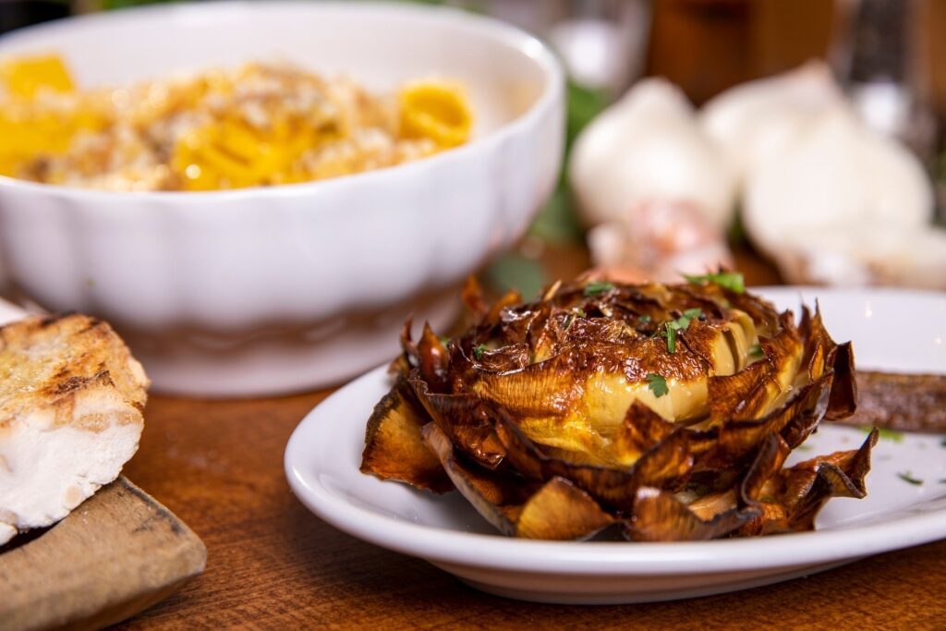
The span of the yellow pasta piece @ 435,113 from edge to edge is 2.3 cm.
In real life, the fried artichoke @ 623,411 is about 10.2 cm long.
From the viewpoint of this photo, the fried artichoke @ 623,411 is 33.9 cm away.
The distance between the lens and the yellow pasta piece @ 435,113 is 49.8 cm.
